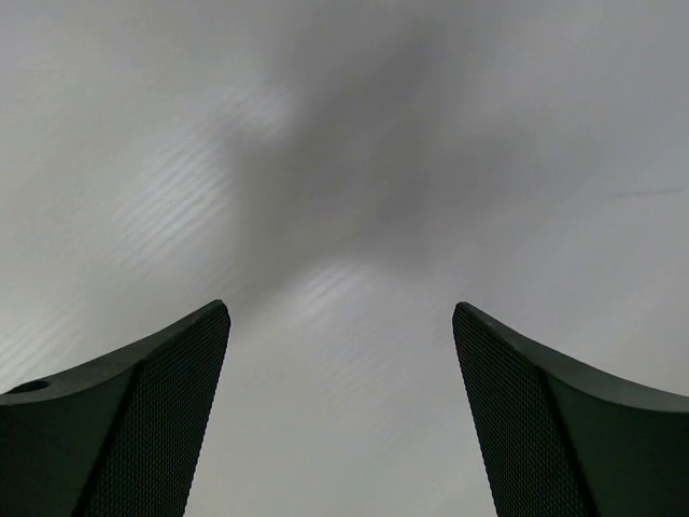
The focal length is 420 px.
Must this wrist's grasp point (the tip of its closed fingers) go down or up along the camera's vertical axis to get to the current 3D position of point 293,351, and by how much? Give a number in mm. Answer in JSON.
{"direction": "down", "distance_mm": 28}

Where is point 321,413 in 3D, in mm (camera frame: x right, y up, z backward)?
(-13, -81, -221)

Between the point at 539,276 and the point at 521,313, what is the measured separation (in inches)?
0.83

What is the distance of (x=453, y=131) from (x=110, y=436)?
6.15 inches

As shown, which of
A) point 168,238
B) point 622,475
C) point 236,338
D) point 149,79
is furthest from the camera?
point 236,338

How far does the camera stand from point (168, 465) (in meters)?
0.101

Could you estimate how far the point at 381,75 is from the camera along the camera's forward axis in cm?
16.4

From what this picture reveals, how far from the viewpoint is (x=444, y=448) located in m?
0.239

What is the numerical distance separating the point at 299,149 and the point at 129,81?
6.8cm

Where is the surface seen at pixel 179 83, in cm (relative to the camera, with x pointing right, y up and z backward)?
(-6.3, 6.6, -15.8)

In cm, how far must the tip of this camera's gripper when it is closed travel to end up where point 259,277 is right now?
5.5

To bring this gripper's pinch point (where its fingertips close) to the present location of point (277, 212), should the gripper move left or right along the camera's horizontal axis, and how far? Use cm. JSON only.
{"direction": "left", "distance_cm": 2.7}

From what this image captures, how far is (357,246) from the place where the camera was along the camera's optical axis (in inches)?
7.43

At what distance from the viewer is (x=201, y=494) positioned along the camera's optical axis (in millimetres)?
235

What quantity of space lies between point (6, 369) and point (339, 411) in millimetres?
160

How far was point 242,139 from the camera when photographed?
16.8 cm

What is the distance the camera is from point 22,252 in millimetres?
176

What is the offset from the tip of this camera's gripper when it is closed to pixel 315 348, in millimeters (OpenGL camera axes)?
(-12, -26, -57)

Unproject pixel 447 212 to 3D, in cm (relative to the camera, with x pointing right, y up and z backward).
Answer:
(4.5, 2.0, -18.7)

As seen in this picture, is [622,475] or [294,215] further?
[294,215]

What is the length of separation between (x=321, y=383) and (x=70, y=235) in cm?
13.2

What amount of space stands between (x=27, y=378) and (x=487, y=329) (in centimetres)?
21.1

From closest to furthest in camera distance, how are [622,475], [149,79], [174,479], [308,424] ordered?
[622,475]
[174,479]
[149,79]
[308,424]

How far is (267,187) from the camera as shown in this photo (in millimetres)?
176

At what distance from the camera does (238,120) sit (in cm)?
16.5

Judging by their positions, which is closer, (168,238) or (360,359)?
(168,238)
